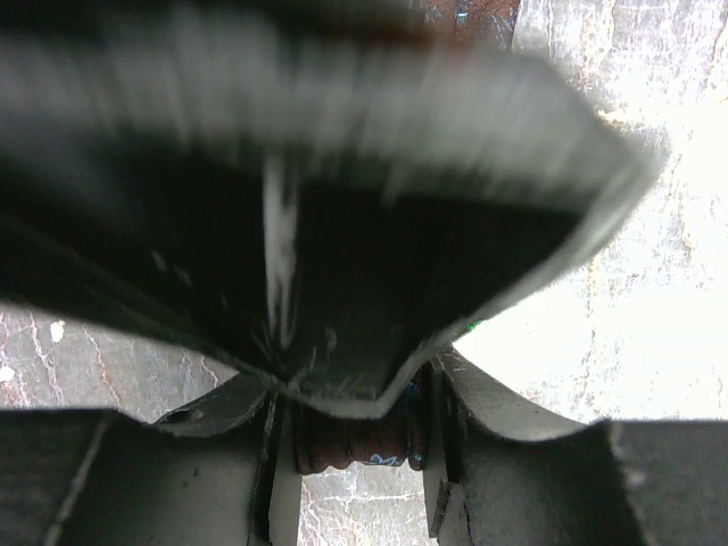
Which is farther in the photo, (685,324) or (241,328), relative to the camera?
(685,324)

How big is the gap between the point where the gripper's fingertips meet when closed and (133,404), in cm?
8.8

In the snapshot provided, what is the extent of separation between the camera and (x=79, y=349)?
0.153 m

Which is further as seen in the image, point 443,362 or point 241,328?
point 443,362

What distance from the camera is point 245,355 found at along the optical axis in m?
0.075

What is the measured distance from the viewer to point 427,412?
0.110 meters

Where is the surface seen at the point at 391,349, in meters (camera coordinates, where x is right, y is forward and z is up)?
(0.004, 0.076, -0.013)

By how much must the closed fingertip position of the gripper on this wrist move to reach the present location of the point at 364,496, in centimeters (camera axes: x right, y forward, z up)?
(-0.1, 2.4, -6.8)

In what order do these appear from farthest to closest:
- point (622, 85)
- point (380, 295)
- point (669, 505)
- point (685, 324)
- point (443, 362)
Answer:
point (685, 324) → point (622, 85) → point (443, 362) → point (380, 295) → point (669, 505)

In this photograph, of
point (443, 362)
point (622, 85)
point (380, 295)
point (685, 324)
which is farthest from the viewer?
point (685, 324)

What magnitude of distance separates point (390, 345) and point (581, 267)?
0.111 meters

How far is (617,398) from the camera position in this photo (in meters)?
0.171

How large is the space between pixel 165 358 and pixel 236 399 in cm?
8.6

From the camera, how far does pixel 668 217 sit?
0.156 m

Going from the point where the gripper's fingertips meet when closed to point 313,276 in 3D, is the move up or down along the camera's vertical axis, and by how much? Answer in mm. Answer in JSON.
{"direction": "up", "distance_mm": 18}

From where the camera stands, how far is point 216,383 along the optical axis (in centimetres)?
15.9

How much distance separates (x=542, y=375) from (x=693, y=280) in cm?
6.5

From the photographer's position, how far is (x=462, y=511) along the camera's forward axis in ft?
0.234

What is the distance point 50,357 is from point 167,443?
0.474 ft

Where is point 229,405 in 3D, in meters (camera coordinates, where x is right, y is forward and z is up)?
(-0.025, 0.080, -0.024)

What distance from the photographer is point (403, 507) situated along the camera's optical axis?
0.175 m

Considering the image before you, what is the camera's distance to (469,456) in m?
0.066

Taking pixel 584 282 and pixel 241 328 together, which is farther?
pixel 584 282

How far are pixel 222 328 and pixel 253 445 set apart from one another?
0.018m

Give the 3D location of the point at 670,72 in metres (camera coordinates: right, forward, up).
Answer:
(0.099, 0.146, 0.067)

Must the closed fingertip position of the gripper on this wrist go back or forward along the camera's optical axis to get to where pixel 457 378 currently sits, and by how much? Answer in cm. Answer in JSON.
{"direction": "back", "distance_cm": 5.5}

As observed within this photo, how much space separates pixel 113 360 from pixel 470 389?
12.8 cm
